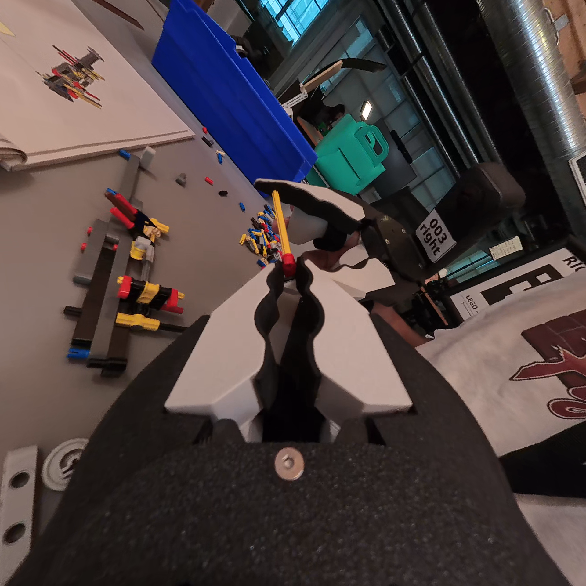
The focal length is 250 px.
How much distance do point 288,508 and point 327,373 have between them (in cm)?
3.4

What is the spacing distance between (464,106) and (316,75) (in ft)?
15.448

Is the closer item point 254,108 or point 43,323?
point 43,323

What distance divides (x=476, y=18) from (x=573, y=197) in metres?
2.762

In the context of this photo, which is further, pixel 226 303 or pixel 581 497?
pixel 581 497

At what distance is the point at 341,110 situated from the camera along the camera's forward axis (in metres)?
4.304

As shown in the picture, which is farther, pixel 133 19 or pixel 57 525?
pixel 133 19

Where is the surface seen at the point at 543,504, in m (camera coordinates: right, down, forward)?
(0.150, 0.127, 0.147)

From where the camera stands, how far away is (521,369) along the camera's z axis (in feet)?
0.688

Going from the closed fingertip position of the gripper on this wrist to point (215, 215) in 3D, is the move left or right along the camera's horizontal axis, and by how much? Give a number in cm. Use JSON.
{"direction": "left", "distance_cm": 9.6}

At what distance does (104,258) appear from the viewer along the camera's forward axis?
0.530 ft

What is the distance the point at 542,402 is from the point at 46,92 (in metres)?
0.459

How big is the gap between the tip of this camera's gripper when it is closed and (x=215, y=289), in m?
0.113

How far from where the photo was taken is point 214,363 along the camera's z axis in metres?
0.076

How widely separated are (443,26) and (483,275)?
5.362 m

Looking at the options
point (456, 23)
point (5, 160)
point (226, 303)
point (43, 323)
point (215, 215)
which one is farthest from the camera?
point (456, 23)

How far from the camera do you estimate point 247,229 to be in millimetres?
349

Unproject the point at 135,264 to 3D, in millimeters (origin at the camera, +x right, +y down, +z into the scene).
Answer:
(-118, -21, 184)

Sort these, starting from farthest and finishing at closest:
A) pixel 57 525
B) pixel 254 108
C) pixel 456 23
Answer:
1. pixel 456 23
2. pixel 254 108
3. pixel 57 525

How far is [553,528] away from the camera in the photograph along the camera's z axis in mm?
137

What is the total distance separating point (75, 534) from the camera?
0.141ft

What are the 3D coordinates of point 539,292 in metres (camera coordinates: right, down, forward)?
(0.270, -0.001, 0.269)

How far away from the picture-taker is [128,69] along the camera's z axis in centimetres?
32.1

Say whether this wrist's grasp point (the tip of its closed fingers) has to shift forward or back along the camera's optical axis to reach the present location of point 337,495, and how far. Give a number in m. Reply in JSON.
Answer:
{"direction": "back", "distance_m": 0.107}

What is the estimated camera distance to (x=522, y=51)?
2506 millimetres

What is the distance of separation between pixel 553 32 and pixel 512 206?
13.432 feet

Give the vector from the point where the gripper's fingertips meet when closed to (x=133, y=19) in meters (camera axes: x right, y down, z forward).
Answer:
(-0.277, -0.461, 0.275)
